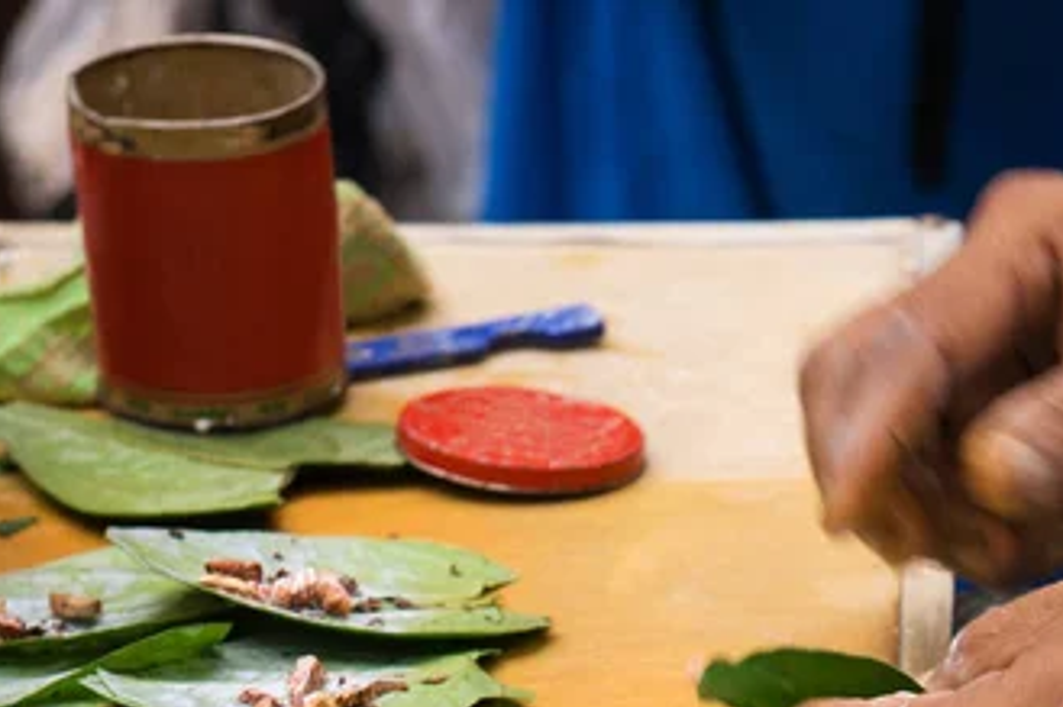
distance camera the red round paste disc About 116.0 centimeters.
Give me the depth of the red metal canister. Around 113.7 centimeters.
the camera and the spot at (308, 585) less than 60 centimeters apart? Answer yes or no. no
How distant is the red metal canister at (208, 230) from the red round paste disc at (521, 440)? roughly 11.6 centimeters
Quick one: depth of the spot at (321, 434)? It's roughly 116.6 centimeters from the lens.
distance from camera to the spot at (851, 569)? Roughly 111.0 centimeters from the viewpoint.
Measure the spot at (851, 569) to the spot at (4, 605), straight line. Best guess: 24.9 centimeters.
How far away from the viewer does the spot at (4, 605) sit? Its depth is about 105.1 centimeters.
